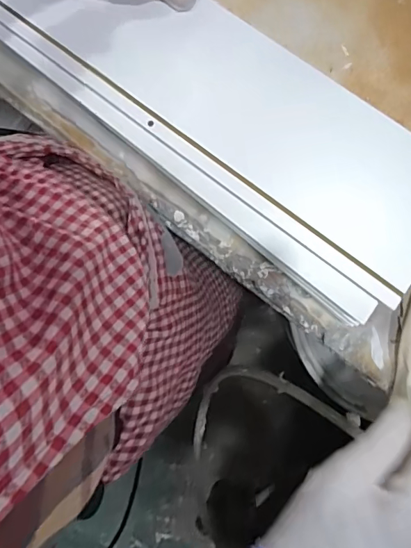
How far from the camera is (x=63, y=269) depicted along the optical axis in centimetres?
27.0

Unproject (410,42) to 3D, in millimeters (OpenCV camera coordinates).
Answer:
(251, -282, 420)

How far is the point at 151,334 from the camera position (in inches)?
16.53

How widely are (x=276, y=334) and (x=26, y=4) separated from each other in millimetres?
1037

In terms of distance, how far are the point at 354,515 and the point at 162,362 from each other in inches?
7.78

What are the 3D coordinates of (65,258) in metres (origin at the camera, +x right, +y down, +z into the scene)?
(-0.076, -0.016, 0.276)

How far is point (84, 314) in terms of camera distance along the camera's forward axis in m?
0.266

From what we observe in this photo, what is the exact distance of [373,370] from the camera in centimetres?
45.8

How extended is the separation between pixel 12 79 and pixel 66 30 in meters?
0.155

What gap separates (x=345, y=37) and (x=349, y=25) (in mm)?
18

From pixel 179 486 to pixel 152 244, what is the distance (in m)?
1.118

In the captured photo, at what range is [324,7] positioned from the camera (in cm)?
43.8

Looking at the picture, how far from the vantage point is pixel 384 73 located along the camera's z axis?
43.3cm

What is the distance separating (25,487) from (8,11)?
41.6 centimetres

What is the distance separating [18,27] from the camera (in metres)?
0.421

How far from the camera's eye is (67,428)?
0.801 feet

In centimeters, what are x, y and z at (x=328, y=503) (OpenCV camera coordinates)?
(8.8, 14.1, 32.2)

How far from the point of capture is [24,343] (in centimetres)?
23.8
